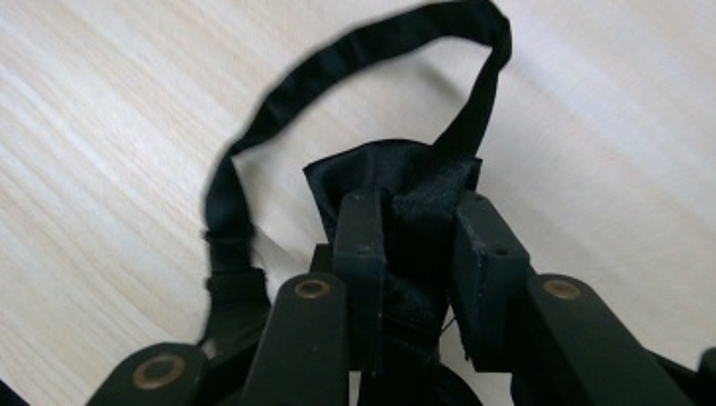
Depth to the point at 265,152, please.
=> 141 mm
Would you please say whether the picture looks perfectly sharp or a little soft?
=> A little soft
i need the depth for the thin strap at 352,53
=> 139 mm
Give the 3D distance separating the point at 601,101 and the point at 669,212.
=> 43 mm
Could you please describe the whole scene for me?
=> A dark two-jawed gripper reaches in from the bottom of the picture, with a piece of shiny black fabric between its jaws. A narrow black band curves in a loop from the fabric over to the left. Everything is seen against a pale surface with a wood-grain look.
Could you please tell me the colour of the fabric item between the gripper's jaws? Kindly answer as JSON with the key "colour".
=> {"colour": "black"}
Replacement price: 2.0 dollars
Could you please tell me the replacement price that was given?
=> 2.0 dollars
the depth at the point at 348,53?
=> 139 mm
